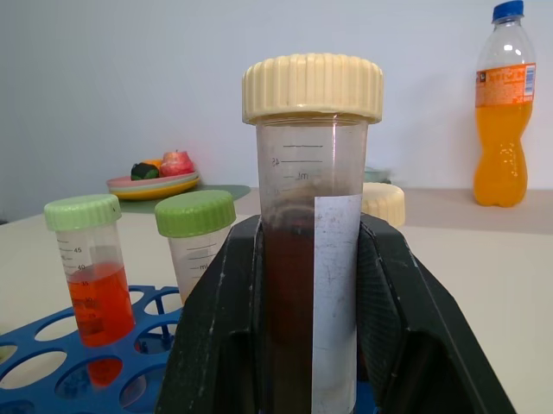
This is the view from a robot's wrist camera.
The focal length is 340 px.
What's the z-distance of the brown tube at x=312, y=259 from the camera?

7.5 centimeters

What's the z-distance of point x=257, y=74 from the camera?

7.4 centimeters

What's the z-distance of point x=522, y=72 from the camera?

39.3 centimeters

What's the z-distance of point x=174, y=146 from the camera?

79.8 centimeters

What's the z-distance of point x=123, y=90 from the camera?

81.5 centimeters

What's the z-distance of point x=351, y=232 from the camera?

7.7 centimeters

